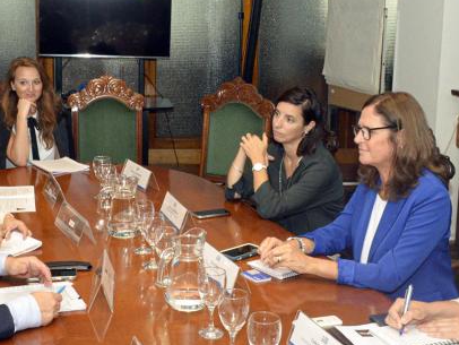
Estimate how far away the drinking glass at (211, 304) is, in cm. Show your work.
Edge pixels: (212, 268), (210, 340)
Real size across the view ≈ 18.1 cm
Size in the image = sqrt((212 - 210)^2 + (340 - 268)^2) = 72 px
Focal length ≈ 770 px
Distance from the camera = focal length * real size / size in the image = 770 * 18.1 / 72 = 193.6 cm
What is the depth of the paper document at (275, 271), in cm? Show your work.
Edge pixels: (248, 262), (295, 276)
Real size across the view ≈ 15.0 cm
Size in the image = sqrt((295 - 248)^2 + (276 - 262)^2) = 49 px
Distance from the camera = focal length * real size / size in the image = 770 * 15.0 / 49 = 235.7 cm
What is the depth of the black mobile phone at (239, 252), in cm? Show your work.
Edge pixels: (223, 254), (258, 245)
Real size across the view ≈ 11.9 cm
Size in the image = sqrt((258 - 223)^2 + (254 - 245)^2) = 36 px
Distance from the camera = focal length * real size / size in the image = 770 * 11.9 / 36 = 254.5 cm
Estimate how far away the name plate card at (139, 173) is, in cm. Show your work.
Edge pixels: (123, 166), (151, 184)
Real size across the view ≈ 15.1 cm
Size in the image = sqrt((151 - 123)^2 + (184 - 166)^2) = 33 px
Distance from the camera = focal length * real size / size in the image = 770 * 15.1 / 33 = 352.3 cm
